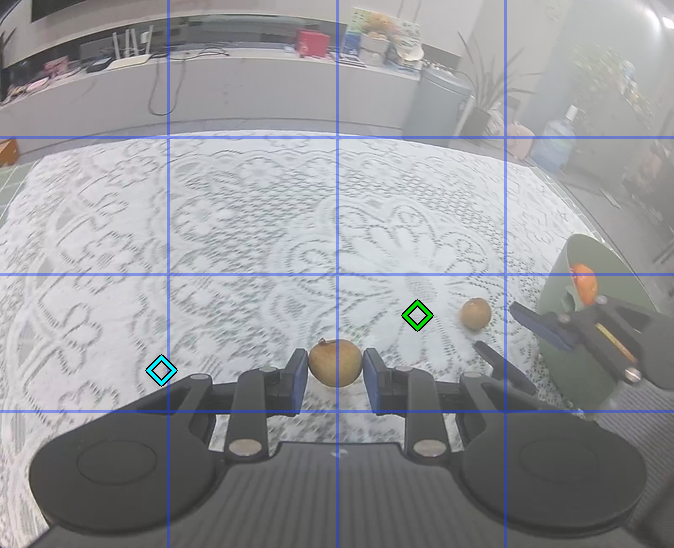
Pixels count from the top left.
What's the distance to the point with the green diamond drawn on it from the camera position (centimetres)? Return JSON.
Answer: {"value_cm": 24}
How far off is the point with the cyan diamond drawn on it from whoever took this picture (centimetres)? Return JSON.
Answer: {"value_cm": 17}
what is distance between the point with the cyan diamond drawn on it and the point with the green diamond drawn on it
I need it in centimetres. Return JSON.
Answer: {"value_cm": 19}
